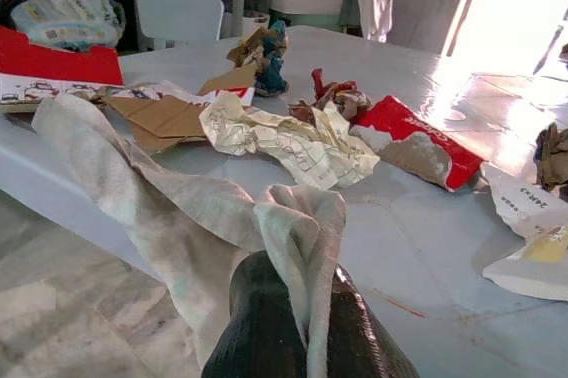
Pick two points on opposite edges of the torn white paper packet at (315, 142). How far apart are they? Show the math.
Actual size ≈ 13.4 cm
Edge pixels: (200, 115), (378, 158)
Apparent size = √((378 − 200)² + (158 − 115)²) = 183 px
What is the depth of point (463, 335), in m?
0.200
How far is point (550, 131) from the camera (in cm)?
33.7
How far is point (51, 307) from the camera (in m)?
1.075
